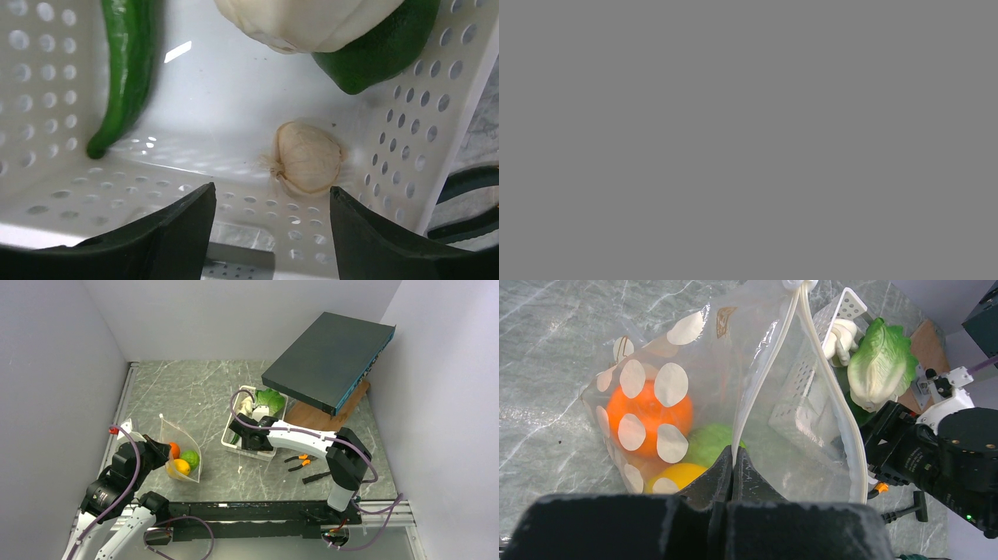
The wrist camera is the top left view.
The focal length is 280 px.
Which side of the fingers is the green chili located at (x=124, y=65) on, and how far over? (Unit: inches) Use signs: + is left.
3.3
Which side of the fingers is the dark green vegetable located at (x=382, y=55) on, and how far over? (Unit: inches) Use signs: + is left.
-2.1
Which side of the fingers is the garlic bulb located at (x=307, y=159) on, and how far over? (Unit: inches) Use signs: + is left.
-0.9
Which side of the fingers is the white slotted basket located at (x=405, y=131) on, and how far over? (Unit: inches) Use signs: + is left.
-3.0
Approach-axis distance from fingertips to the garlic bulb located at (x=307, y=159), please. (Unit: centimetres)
4.5
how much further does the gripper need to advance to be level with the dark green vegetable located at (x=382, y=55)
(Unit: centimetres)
4.3
